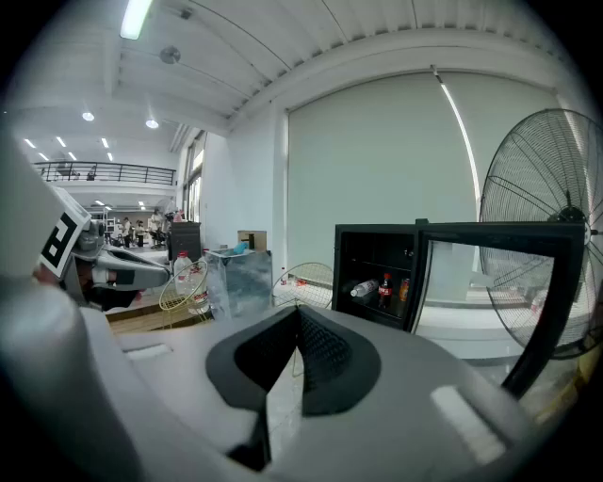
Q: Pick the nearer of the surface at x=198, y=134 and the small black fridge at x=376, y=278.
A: the small black fridge at x=376, y=278
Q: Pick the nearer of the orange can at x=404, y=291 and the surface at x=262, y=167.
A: the orange can at x=404, y=291
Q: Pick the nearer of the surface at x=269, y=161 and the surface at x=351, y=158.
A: the surface at x=351, y=158
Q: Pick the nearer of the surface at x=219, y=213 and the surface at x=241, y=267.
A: the surface at x=241, y=267
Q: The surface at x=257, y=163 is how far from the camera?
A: 1.66 meters
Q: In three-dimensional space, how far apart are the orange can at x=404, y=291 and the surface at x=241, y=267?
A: 1.25 meters
